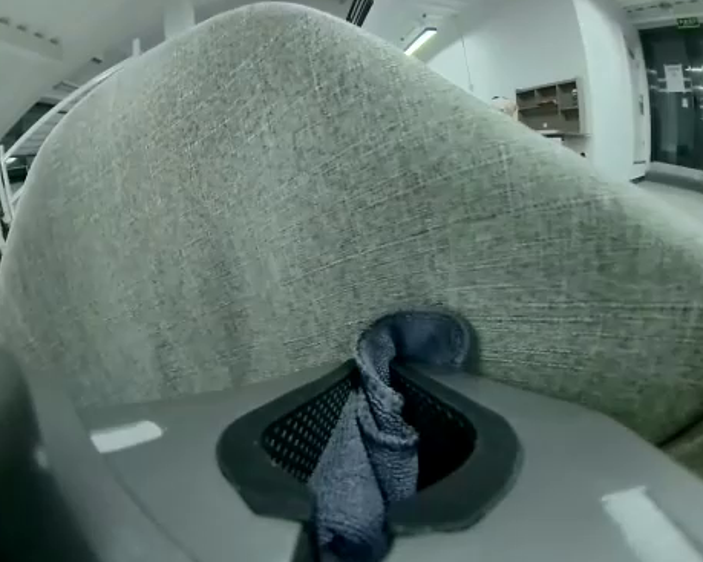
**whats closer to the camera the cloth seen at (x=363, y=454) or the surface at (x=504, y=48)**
cloth seen at (x=363, y=454)

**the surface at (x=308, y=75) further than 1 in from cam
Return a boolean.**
True

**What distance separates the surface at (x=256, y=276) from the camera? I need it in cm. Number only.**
11.0

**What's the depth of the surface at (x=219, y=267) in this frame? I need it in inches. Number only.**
4.5

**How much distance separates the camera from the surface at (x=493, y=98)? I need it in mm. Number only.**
2181

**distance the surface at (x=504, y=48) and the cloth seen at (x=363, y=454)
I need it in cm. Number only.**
377.0

